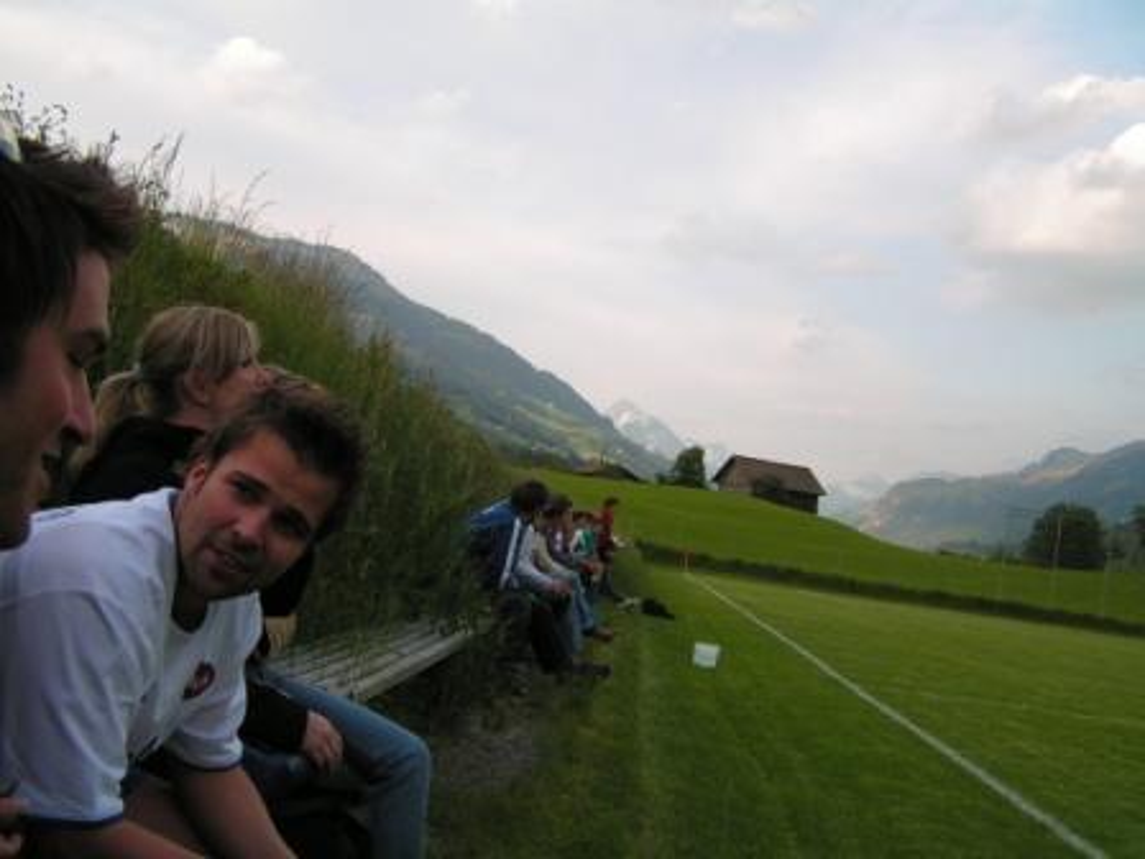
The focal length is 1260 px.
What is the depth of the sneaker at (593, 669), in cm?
825.0
